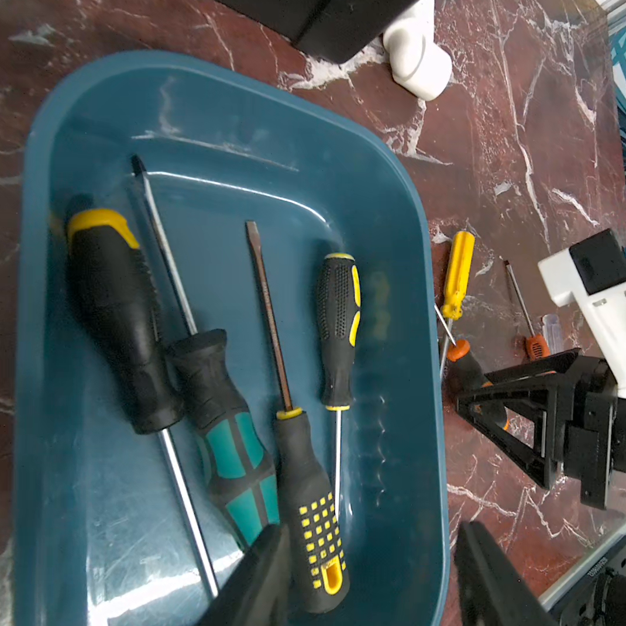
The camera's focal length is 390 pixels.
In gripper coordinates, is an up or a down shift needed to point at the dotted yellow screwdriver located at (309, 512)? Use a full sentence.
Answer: For pointing at the dotted yellow screwdriver located at (309, 512), the required vertical shift in the gripper's own frame is down.
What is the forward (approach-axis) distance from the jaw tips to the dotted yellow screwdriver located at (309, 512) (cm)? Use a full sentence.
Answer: Only counting the approach direction, the dotted yellow screwdriver located at (309, 512) is forward of the fingertip plane by 6.9 cm.
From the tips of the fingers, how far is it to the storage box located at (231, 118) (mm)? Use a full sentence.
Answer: The storage box located at (231, 118) sits 158 mm from the gripper's fingertips.
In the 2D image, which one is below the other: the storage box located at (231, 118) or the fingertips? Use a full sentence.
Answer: In the 2D image, the fingertips are below the storage box located at (231, 118).
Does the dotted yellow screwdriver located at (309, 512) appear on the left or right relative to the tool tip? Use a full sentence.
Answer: In the photo, the dotted yellow screwdriver located at (309, 512) is found to the left of the gripper.
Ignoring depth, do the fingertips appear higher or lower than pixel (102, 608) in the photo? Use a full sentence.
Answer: In the photo, the fingertips appear higher than pixel (102, 608).
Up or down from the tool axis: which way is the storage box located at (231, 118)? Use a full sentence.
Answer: For pointing at the storage box located at (231, 118), the required vertical shift in gripper coordinates is up.
